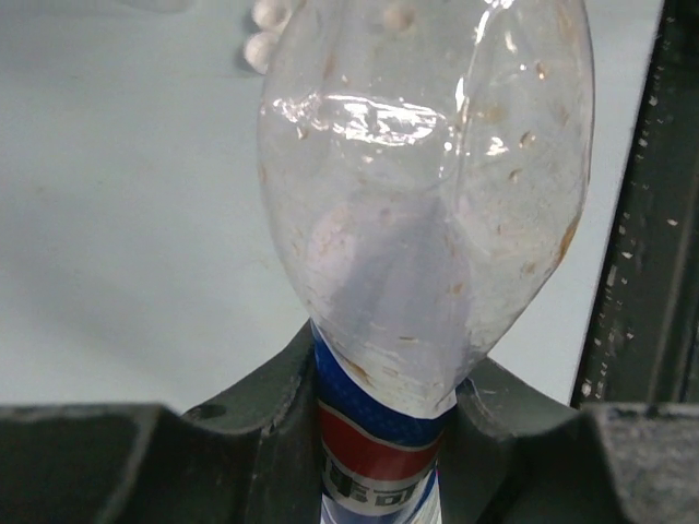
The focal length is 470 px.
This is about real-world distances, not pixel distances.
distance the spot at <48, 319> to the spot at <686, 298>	475 mm
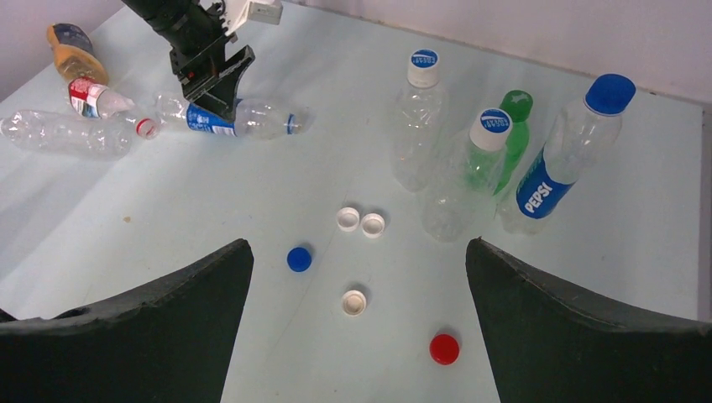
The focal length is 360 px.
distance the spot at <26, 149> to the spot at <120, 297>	691 mm
